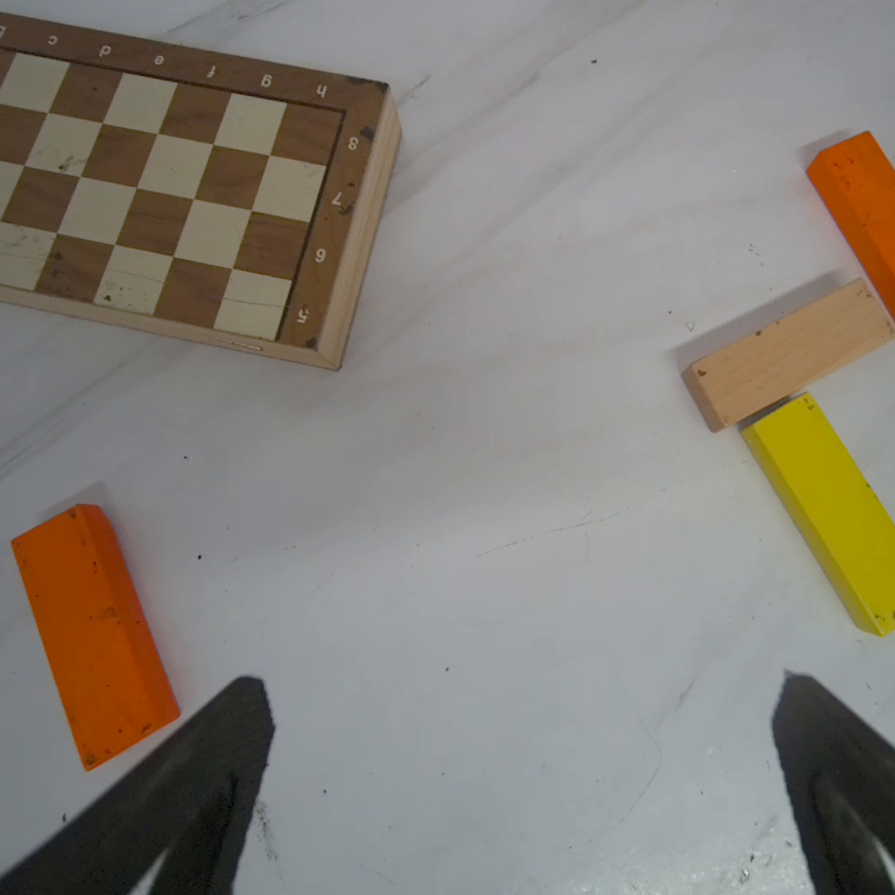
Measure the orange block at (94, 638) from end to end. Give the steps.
True size ~ 8.7 cm
Edges: (51, 520), (133, 742)
Size in the image = sqrt((133 - 51)**2 + (742 - 520)**2) = 237 px
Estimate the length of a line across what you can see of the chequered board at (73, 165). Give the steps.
True size ~ 10.2 cm
Edges: (48, 294), (94, 66)
Size in the image = sqrt((94 - 48)**2 + (294 - 66)**2) = 233 px
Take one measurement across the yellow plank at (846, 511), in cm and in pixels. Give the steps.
True size ~ 3.2 cm
Edges: (805, 538), (874, 494)
Size in the image = sqrt((874 - 805)**2 + (538 - 494)**2) = 82 px
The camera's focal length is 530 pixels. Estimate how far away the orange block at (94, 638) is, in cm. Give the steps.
Distance = focal length * true size / size in the image = 530 * 8.7 / 237 = 19.5 cm
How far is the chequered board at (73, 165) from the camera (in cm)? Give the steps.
Distance = focal length * true size / size in the image = 530 * 10.2 / 233 = 23.2 cm
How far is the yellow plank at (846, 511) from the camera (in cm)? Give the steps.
Distance = focal length * true size / size in the image = 530 * 3.2 / 82 = 20.7 cm
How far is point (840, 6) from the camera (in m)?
0.286
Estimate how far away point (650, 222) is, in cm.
25.7
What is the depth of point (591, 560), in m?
0.223
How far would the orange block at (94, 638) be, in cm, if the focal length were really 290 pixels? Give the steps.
Distance = focal length * true size / size in the image = 290 * 8.7 / 237 = 10.6 cm
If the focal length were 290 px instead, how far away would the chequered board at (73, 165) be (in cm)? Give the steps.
Distance = focal length * true size / size in the image = 290 * 10.2 / 233 = 12.7 cm
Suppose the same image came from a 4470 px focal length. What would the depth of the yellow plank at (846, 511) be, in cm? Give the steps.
Distance = focal length * true size / size in the image = 4470 * 3.2 / 82 = 174.4 cm
